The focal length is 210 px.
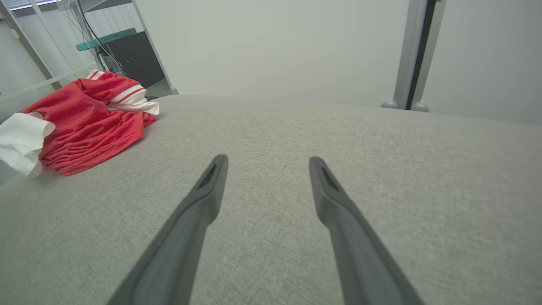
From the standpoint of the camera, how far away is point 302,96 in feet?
2.27

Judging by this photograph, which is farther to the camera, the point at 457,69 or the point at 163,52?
the point at 163,52

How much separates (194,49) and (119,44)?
1387mm

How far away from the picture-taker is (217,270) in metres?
0.15

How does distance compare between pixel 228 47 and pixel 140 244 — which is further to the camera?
pixel 228 47

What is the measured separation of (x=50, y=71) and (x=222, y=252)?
9.966ft

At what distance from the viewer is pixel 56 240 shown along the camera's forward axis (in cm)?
20.6

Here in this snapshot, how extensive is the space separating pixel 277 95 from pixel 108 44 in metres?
1.73

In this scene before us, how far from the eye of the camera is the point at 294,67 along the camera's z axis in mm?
645

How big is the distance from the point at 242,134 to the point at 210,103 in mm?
197

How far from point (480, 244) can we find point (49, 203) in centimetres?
44.9

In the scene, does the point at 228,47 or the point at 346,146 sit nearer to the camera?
the point at 346,146

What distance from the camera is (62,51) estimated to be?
7.047 feet

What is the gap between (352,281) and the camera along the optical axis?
60 mm

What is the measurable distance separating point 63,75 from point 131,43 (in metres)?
1.17

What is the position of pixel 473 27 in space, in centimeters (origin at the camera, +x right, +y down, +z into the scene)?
(40.9, -24.7, 39.4)

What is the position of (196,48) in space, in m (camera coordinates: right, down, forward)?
(-0.293, -0.406, 0.817)

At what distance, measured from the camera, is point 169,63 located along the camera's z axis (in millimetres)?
955

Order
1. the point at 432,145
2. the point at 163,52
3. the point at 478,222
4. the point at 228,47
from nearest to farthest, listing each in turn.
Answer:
1. the point at 478,222
2. the point at 432,145
3. the point at 228,47
4. the point at 163,52

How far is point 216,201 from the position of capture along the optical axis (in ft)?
0.28

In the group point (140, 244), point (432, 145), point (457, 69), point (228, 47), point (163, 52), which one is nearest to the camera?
point (140, 244)

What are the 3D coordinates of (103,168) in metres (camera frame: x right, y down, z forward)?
(-0.238, 0.026, 0.292)

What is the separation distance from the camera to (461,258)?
12.7 centimetres
